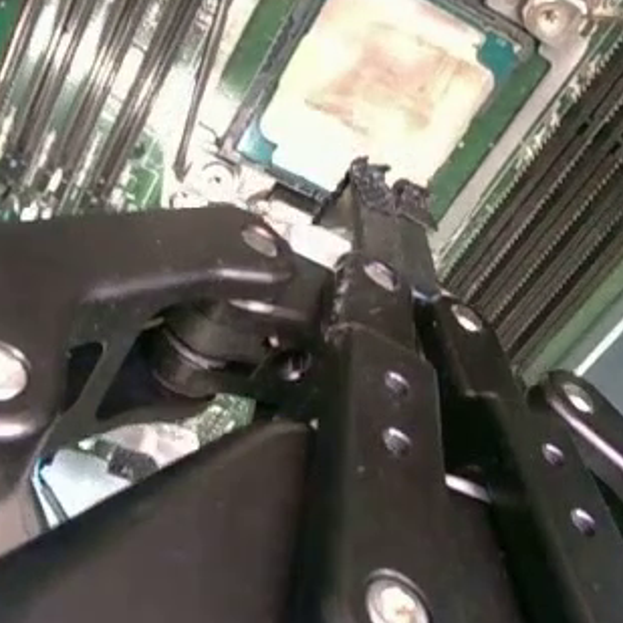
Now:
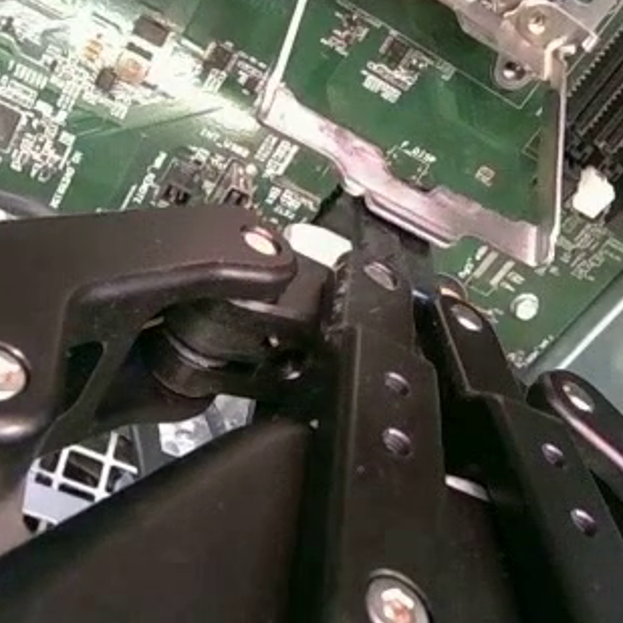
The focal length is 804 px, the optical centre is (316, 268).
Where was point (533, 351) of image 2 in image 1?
hidden
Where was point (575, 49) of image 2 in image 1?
hidden
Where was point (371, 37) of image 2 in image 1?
hidden
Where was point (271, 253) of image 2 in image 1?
on the gripper
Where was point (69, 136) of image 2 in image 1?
out of view
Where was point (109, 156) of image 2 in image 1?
hidden
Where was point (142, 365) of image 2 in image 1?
on the gripper
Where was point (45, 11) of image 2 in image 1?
out of view
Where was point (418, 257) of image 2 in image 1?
on the gripper
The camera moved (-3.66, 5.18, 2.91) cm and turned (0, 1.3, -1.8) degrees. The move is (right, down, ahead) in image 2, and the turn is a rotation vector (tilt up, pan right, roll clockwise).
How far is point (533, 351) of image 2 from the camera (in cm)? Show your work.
Match in image 1: hidden, so can't triangulate
Depth ≈ 23.5 cm
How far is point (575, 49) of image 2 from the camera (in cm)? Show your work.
Match in image 1: hidden, so can't triangulate
Depth ≈ 18.2 cm
